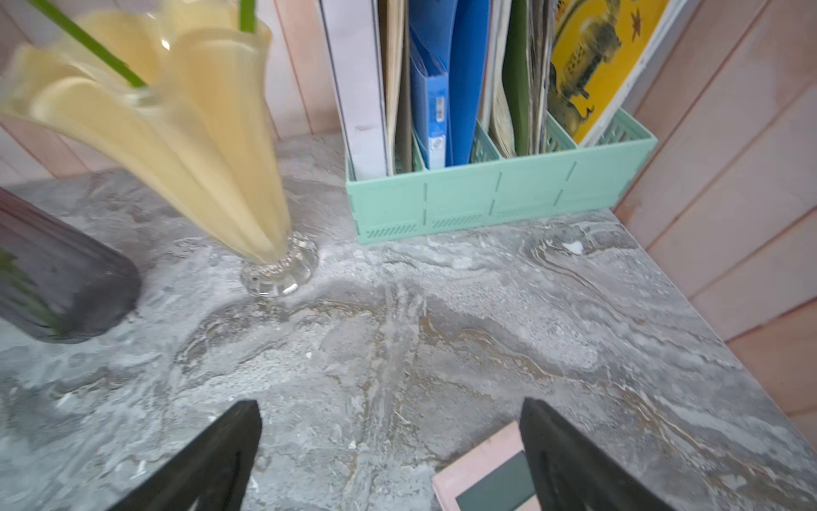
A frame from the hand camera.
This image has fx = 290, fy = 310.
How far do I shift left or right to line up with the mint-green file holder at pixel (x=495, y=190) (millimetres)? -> 111 millimetres to the right to line up with the mint-green file holder at pixel (x=495, y=190).
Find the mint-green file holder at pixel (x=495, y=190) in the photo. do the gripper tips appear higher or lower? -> The gripper tips are lower in the photo.
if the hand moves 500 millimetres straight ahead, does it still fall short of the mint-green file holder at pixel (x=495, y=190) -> Nope.
